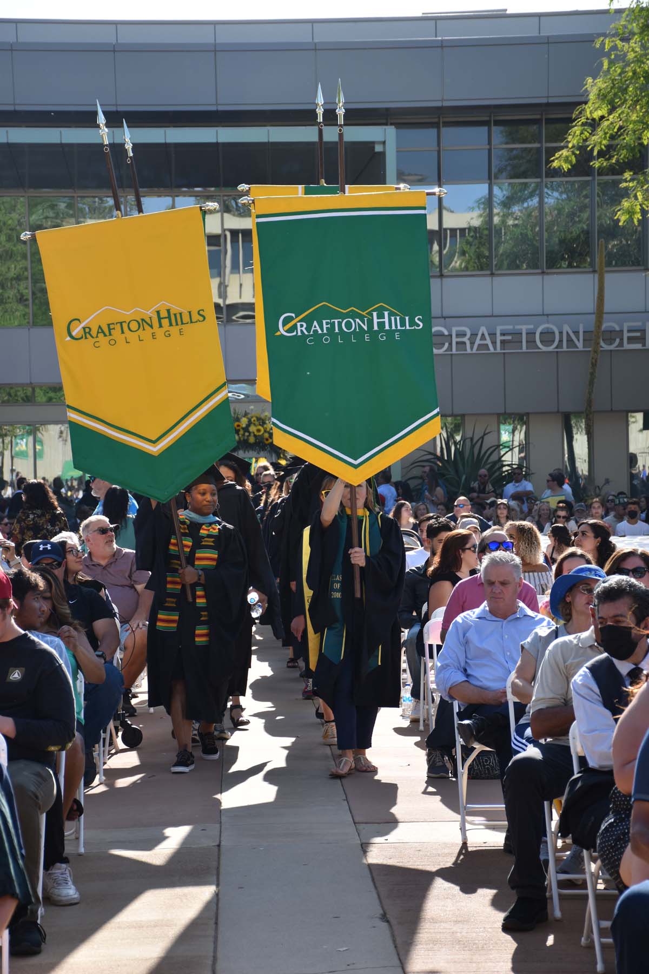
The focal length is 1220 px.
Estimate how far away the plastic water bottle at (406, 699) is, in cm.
1007.8
